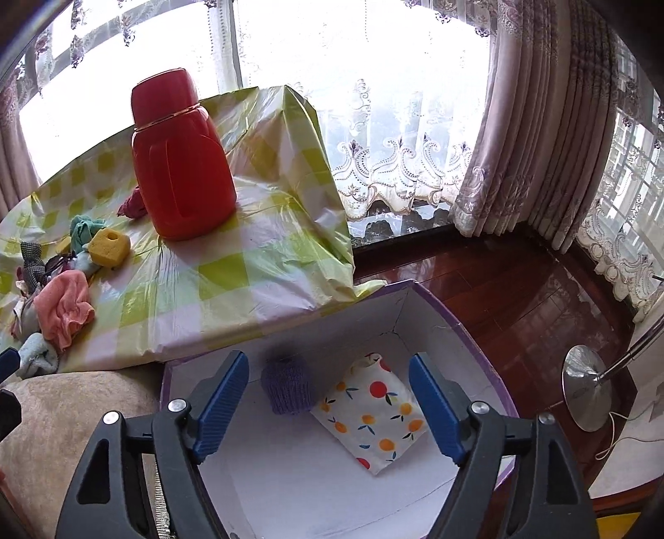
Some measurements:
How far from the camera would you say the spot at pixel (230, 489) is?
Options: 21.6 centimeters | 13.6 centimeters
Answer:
21.6 centimeters
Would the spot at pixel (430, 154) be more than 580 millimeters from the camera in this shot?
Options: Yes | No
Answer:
Yes
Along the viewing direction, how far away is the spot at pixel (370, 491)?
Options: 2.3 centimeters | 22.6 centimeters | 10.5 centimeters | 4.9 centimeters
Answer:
22.6 centimeters
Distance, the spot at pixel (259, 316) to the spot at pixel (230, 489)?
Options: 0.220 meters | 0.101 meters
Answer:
0.220 meters
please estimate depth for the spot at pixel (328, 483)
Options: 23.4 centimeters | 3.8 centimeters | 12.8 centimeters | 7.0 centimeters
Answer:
23.4 centimeters
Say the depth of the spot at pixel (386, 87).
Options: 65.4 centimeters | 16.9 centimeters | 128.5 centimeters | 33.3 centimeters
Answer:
65.4 centimeters
